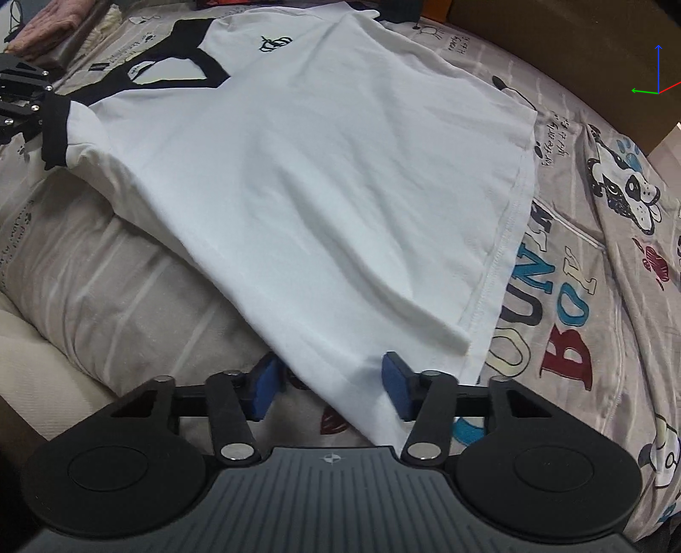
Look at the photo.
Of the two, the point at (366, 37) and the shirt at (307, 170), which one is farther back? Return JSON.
{"answer": "point at (366, 37)"}
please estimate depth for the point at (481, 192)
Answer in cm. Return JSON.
{"answer_cm": 21.0}
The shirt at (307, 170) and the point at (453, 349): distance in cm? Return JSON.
{"answer_cm": 14.6}
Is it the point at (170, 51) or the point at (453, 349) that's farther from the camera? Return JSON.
{"answer": "point at (170, 51)"}
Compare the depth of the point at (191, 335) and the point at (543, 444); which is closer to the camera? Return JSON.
{"answer": "point at (543, 444)"}
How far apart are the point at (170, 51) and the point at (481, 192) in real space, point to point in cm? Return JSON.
{"answer_cm": 39.2}
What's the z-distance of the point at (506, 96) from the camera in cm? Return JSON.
{"answer_cm": 25.8}
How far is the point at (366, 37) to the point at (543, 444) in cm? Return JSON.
{"answer_cm": 36.0}
